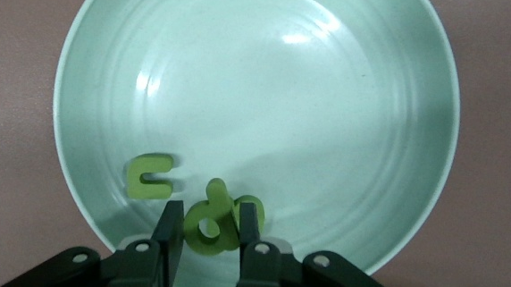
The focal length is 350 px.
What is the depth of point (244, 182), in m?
0.195
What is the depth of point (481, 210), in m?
0.200
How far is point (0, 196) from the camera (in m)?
0.201
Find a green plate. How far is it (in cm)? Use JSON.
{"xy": [258, 47], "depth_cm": 18.8}
